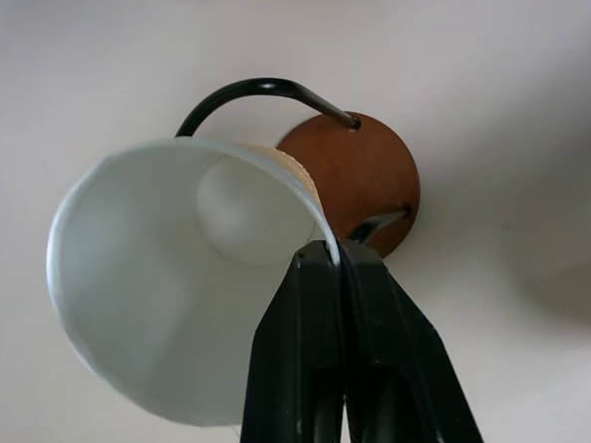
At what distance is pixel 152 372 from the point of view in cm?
9.3

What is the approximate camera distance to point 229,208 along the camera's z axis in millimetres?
156

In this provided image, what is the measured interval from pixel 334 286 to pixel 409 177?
0.18 meters

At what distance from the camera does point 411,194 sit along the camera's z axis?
0.23m

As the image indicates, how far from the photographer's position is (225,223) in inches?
6.24

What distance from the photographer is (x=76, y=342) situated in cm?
8.4

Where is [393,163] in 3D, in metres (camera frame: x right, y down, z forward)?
(0.058, -0.035, 0.235)

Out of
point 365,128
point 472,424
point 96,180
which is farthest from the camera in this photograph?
point 365,128

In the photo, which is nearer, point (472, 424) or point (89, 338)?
point (472, 424)

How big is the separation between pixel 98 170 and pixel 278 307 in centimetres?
4.4

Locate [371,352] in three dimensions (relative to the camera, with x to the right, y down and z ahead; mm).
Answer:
(12, 20, 60)

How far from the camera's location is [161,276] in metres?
0.12

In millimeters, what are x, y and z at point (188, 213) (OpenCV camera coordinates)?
(-41, -3, 149)

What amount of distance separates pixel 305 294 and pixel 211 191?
3.69 inches

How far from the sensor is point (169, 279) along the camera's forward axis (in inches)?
4.98

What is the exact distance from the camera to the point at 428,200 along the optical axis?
0.803 feet

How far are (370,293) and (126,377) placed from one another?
2.35 inches

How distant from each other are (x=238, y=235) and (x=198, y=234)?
16 mm

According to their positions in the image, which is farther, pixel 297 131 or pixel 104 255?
pixel 297 131

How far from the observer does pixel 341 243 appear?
8.7cm

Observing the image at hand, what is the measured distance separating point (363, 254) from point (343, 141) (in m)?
0.17

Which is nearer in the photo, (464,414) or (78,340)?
(464,414)

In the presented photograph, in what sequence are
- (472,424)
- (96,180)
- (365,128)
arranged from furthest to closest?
1. (365,128)
2. (96,180)
3. (472,424)
